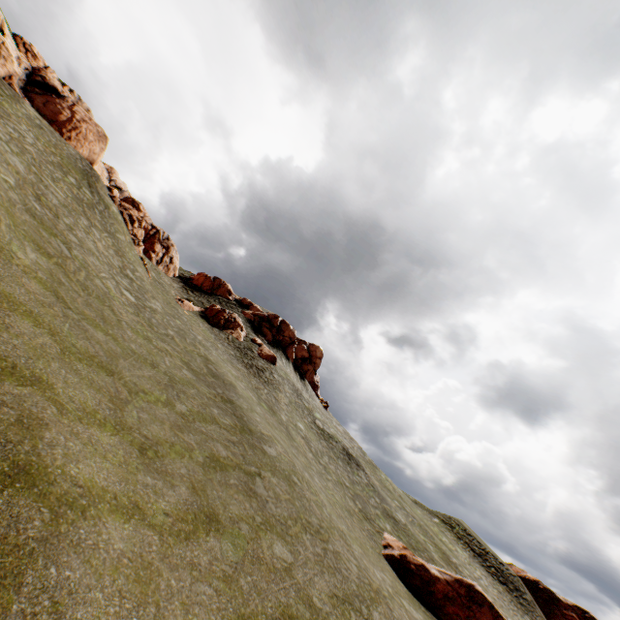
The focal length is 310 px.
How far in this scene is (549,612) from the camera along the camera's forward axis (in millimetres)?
49375

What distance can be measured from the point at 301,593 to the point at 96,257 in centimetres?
2265

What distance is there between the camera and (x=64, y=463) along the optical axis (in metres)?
7.27

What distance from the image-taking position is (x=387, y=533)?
2717 centimetres

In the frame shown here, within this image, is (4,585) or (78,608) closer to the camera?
(4,585)

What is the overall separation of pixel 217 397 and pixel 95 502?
43.3 ft

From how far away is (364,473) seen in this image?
35.6m

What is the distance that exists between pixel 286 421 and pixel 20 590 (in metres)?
25.8

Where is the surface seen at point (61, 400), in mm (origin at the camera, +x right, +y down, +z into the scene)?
(-7158, 2609, 8930)

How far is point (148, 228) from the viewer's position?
4419 cm

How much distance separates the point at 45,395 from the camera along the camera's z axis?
8.52 meters

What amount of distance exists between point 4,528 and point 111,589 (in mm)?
2331

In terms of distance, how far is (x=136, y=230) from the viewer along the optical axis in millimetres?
37312

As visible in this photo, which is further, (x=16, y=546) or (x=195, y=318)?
(x=195, y=318)

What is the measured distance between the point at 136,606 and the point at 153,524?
86.3 inches

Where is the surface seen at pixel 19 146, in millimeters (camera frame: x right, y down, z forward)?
(-20093, -11305, 21469)

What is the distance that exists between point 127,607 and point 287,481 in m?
11.5

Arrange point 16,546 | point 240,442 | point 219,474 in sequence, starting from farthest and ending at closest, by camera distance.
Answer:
1. point 240,442
2. point 219,474
3. point 16,546

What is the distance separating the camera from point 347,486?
2925cm

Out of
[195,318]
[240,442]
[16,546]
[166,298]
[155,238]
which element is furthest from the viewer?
[155,238]

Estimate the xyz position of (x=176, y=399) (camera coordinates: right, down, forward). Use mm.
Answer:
(-6801, 4575, 15828)

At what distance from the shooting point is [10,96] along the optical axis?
2858 centimetres

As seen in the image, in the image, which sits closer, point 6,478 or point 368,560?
point 6,478
